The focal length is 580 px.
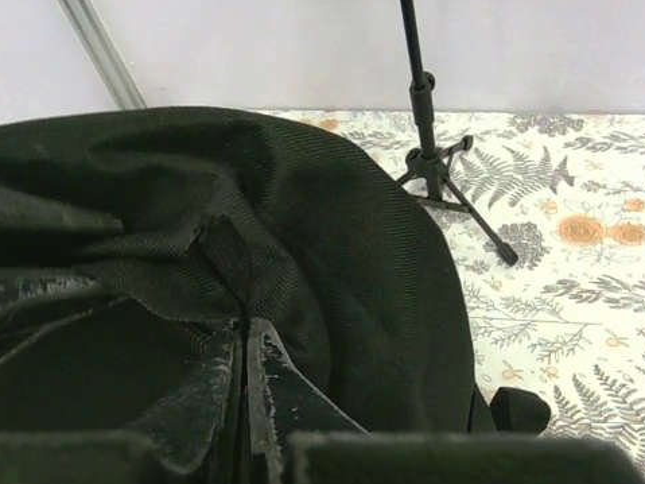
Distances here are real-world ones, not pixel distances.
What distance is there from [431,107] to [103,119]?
0.422 metres

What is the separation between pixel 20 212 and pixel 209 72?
75.3cm

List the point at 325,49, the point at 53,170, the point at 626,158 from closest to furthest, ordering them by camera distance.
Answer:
the point at 53,170 < the point at 626,158 < the point at 325,49

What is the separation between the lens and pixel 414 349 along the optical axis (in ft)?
0.655

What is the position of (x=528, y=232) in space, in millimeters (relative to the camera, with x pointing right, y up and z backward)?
(203, 9, -610)

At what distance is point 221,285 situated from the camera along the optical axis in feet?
0.524

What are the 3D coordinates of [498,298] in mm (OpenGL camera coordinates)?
(162, -53, -564)

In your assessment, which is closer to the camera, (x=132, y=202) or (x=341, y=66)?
(x=132, y=202)

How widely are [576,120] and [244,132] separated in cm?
62.5

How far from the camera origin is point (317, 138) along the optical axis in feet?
0.577

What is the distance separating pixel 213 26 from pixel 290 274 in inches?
27.64

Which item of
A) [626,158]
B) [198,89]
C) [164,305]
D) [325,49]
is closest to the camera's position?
[164,305]

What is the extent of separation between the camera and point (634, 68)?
2.149 ft

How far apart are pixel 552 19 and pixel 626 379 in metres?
0.371

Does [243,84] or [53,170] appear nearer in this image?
[53,170]

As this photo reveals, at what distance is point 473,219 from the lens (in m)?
0.626

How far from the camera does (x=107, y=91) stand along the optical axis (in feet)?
2.975

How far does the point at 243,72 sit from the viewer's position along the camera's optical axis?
831 mm

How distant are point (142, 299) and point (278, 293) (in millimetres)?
38

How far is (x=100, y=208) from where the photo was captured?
17.5 centimetres

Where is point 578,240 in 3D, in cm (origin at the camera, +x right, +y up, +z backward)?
(24.2, 0.1, -59.0)

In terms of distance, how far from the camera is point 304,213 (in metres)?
0.176
